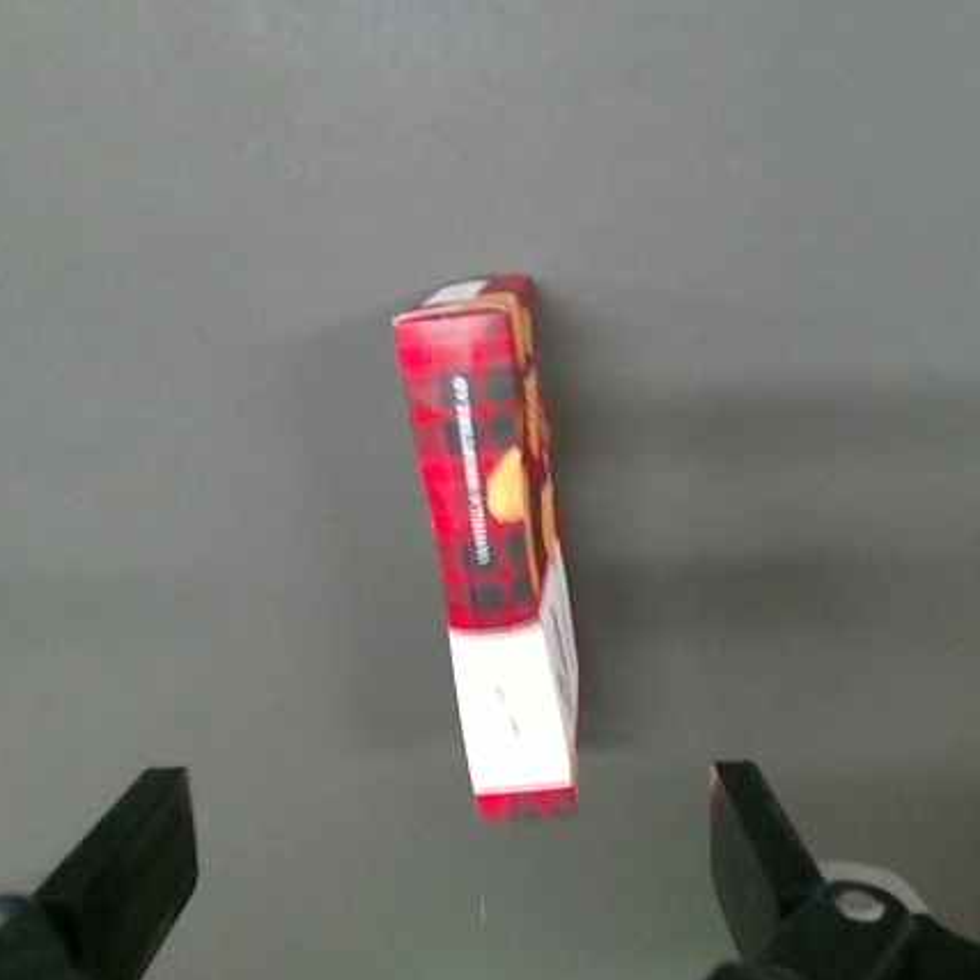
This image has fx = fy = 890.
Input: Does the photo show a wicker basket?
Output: No
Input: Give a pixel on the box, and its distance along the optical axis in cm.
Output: (501, 540), 32.0cm
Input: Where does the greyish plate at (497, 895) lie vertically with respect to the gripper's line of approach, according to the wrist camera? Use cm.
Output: I can't tell, because I don't see any greyish plate.
